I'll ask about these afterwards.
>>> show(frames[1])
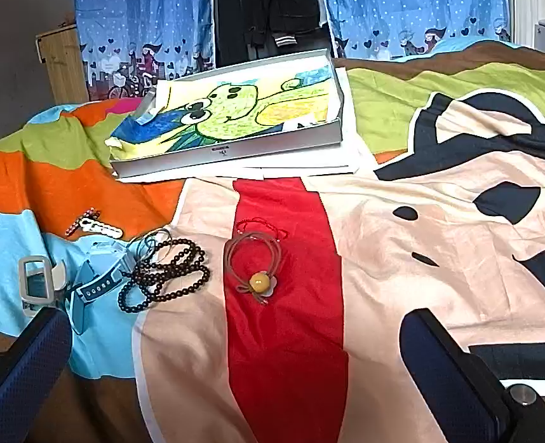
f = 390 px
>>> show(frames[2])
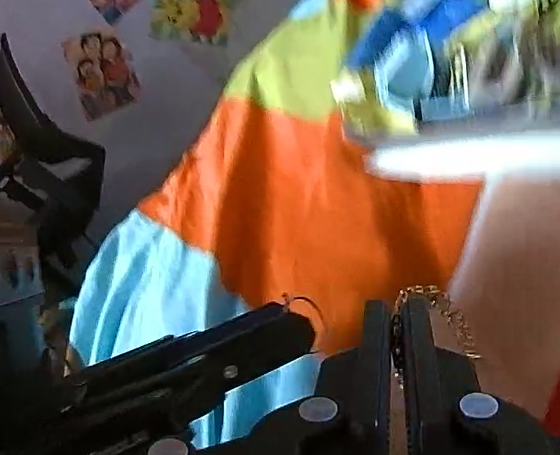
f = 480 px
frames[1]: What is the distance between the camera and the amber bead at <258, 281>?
Looking through the camera, the amber bead at <258, 281> is about 34.5 cm away.
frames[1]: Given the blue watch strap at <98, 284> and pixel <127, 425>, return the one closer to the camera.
Between the blue watch strap at <98, 284> and pixel <127, 425>, the lens is nearest to pixel <127, 425>.
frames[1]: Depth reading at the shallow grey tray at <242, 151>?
Looking through the camera, the shallow grey tray at <242, 151> is about 51.9 cm away.
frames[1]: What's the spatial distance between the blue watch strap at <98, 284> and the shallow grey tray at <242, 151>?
The distance from the blue watch strap at <98, 284> to the shallow grey tray at <242, 151> is 26.3 cm.
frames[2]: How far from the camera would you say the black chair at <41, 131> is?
The black chair at <41, 131> is at a depth of 128.9 cm.
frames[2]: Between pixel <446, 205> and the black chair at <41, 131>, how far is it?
The black chair at <41, 131> and pixel <446, 205> are 132.2 cm apart.
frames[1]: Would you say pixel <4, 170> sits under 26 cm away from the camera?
No
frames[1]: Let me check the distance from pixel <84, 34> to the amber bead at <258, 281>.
A straight line from pixel <84, 34> to the amber bead at <258, 281> would be 146.3 cm long.
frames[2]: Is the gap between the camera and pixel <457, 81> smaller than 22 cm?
No
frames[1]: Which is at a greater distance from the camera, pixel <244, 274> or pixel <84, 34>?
Seen from the camera, of pixel <244, 274> and pixel <84, 34> the further one is pixel <84, 34>.
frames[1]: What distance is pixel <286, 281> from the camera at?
The z-distance from the camera to pixel <286, 281> is 36.2 cm.
